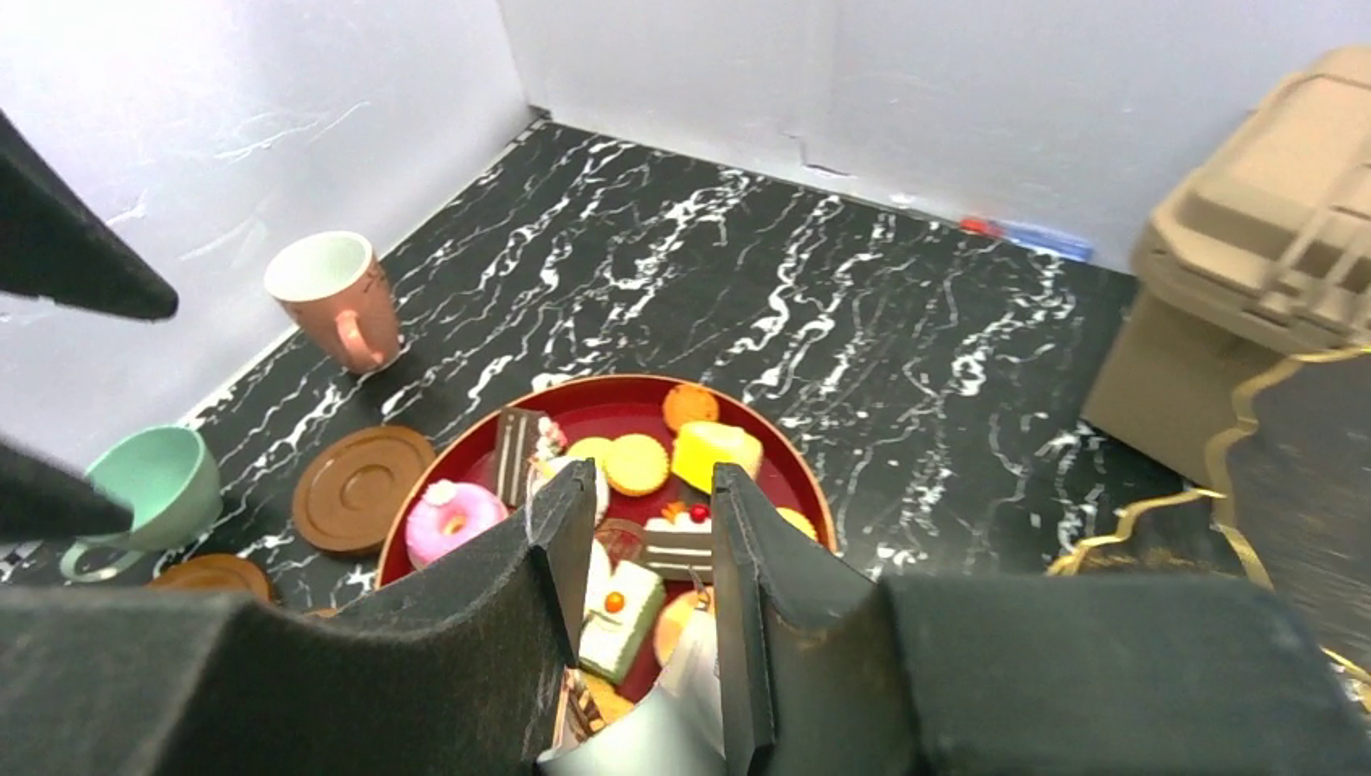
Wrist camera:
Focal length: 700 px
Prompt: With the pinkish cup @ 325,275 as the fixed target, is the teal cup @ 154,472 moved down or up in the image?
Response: Up

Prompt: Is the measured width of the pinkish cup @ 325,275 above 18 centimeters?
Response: No

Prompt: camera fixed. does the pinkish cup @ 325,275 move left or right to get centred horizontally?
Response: Right

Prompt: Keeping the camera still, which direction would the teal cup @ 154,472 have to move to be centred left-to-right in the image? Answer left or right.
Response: Right

